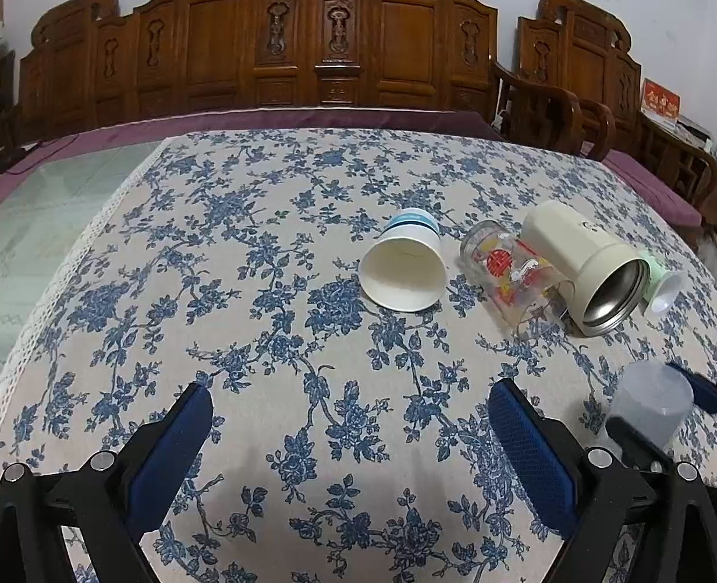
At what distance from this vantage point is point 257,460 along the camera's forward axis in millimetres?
201

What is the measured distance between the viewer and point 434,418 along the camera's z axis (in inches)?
9.14

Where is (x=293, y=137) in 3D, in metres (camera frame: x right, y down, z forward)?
(-0.114, -0.272, 0.586)

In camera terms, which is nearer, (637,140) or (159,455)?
(159,455)

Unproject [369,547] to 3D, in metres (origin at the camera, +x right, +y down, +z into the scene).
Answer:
(0.007, 0.146, 0.167)

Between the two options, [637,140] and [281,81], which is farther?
[637,140]

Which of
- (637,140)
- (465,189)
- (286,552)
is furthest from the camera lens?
(637,140)

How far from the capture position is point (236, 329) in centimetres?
27.8

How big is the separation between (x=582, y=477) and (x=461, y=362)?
0.678 ft

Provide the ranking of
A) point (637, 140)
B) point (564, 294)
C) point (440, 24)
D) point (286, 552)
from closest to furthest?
point (286, 552) < point (564, 294) < point (440, 24) < point (637, 140)

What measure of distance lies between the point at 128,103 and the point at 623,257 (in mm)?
1569

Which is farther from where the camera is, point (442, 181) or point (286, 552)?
point (442, 181)

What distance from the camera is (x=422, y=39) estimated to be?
1052 mm

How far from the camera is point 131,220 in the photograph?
38.3 centimetres

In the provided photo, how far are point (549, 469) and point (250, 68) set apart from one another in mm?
1375

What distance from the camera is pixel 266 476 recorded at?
19.4cm

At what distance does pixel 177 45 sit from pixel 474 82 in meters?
1.14

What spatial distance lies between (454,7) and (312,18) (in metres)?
0.53

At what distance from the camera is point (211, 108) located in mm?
1121

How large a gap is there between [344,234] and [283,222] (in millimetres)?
72

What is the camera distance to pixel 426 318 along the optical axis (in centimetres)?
30.2

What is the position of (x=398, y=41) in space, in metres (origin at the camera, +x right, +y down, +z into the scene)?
(0.151, -0.899, 1.054)

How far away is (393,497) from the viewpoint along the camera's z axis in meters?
0.19
